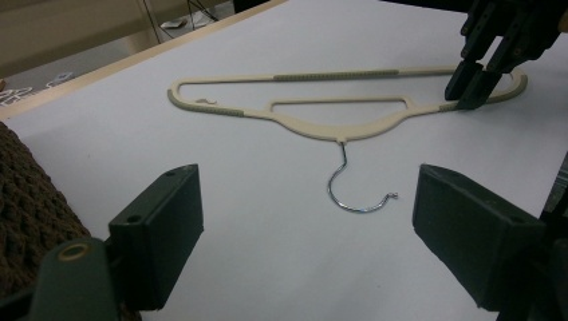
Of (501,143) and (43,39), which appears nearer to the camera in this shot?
(501,143)

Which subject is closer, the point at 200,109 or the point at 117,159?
the point at 117,159

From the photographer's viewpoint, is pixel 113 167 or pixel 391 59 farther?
pixel 391 59

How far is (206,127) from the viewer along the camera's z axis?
30.6cm

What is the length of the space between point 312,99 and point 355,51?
134 mm

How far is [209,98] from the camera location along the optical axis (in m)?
0.347

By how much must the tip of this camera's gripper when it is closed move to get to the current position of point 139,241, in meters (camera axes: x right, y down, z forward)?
(-0.042, 0.011, -0.048)

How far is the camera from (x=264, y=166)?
25.8cm

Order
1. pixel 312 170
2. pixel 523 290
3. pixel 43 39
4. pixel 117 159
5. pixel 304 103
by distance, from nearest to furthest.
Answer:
pixel 523 290 < pixel 312 170 < pixel 117 159 < pixel 304 103 < pixel 43 39

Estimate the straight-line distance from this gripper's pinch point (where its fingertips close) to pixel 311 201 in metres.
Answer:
0.116

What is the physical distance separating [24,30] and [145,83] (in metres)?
1.210

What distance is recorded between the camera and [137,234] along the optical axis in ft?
0.214

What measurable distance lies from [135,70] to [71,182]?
21.5 centimetres

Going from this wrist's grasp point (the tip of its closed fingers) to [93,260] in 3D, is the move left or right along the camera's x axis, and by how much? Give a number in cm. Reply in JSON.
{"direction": "left", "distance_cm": 4.8}

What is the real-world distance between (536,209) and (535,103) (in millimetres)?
144

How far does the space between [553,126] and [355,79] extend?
19.4 cm

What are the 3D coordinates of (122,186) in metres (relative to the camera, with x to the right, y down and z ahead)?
(-0.143, 0.023, 0.255)

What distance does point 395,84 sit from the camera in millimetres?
334

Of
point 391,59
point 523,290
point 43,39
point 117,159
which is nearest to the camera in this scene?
point 523,290

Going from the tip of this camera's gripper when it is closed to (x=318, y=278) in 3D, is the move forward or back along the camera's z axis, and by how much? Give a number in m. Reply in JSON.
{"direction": "forward", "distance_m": 0.069}

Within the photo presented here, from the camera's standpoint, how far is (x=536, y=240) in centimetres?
6.4

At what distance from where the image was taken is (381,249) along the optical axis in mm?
193

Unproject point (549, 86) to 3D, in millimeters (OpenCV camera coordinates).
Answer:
(282, -79, 307)

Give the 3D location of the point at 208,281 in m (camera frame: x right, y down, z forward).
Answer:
(-0.049, 0.078, 0.187)

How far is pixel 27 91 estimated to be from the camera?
1789mm

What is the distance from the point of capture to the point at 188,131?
30.4 centimetres

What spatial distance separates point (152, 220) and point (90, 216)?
0.695 ft
